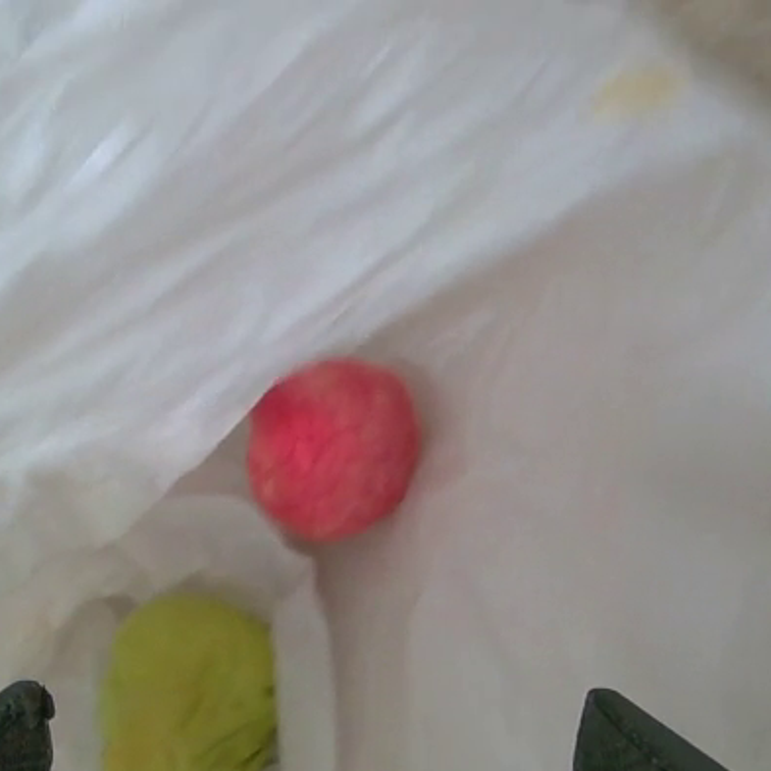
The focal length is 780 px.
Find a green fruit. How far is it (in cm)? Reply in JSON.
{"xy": [187, 707], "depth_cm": 24.9}
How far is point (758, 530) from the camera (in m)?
0.211
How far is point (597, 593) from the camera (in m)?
0.230
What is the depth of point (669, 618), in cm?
21.6
